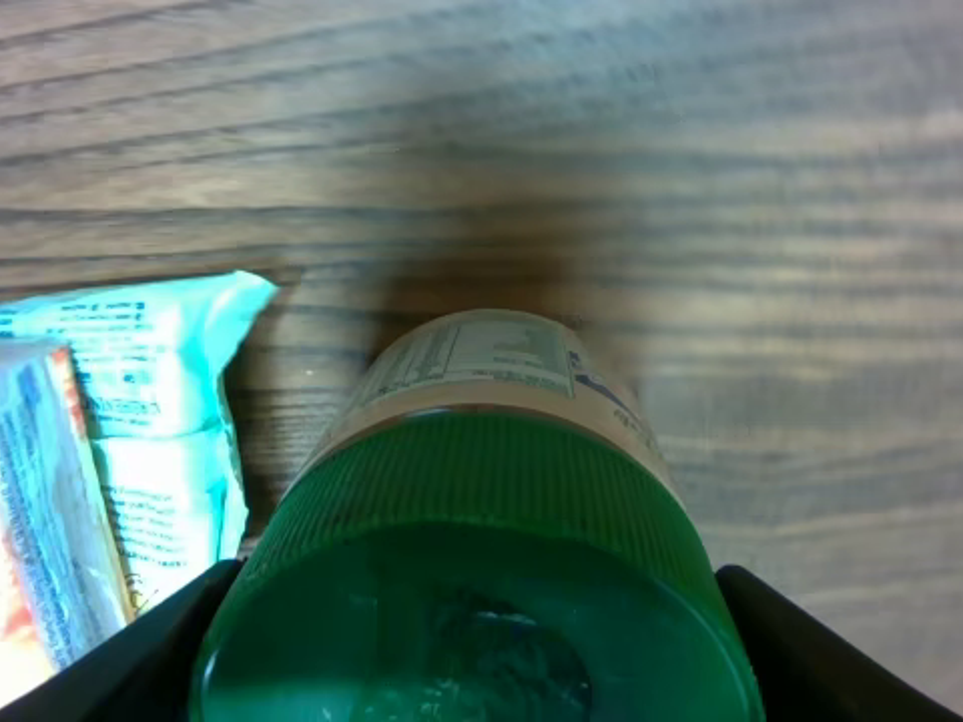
**Hey, is the hand aimed at the mint-green packet to within about 1 in?**
no

**Fingertips: closer than 3 in to the green-lidded jar?**
yes

**Give the depth of the mint-green packet relative to the camera. Roughly is fine. Reply in plain English.**
The camera depth at the mint-green packet is 5 in.

